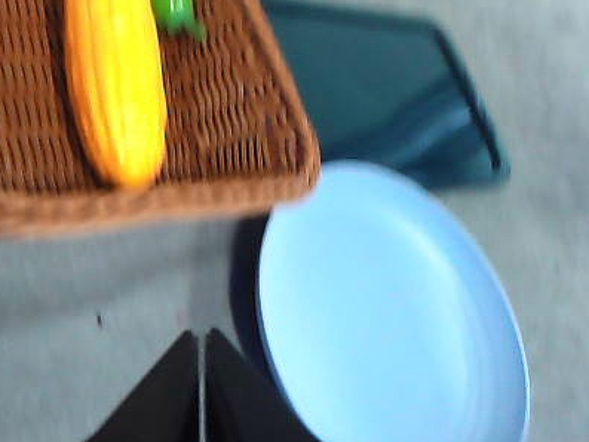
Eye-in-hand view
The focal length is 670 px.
Q: If you stood in front of the camera, facing it, which way, left or right, would you turn your head to look straight at the corn?
a) right
b) left
A: a) right
Q: If a curtain were drawn across the photo starting from the right edge, would the corn be hidden before the centre is?
a) no
b) yes
A: a) no
